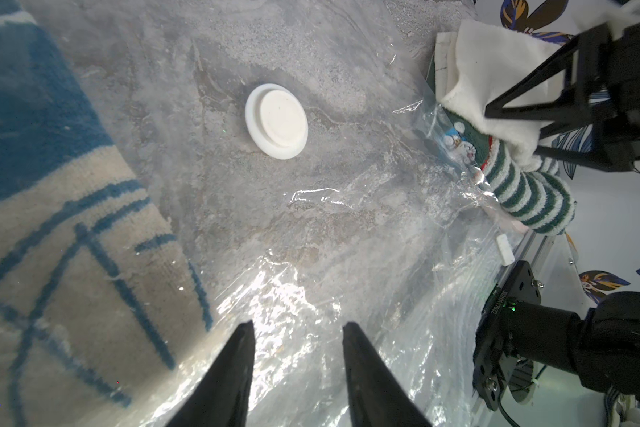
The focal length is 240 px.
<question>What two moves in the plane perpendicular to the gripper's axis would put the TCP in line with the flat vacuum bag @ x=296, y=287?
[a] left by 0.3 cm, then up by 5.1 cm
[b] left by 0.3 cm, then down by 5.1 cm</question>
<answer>b</answer>
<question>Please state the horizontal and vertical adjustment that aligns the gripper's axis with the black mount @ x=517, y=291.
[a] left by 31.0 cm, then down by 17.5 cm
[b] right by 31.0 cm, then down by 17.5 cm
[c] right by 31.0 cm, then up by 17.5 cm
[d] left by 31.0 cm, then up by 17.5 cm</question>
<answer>b</answer>
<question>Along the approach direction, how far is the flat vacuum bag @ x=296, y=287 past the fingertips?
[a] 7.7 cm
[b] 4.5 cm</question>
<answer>a</answer>
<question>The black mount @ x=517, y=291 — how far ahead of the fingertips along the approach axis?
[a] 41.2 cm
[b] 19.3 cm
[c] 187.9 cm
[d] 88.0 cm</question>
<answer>b</answer>
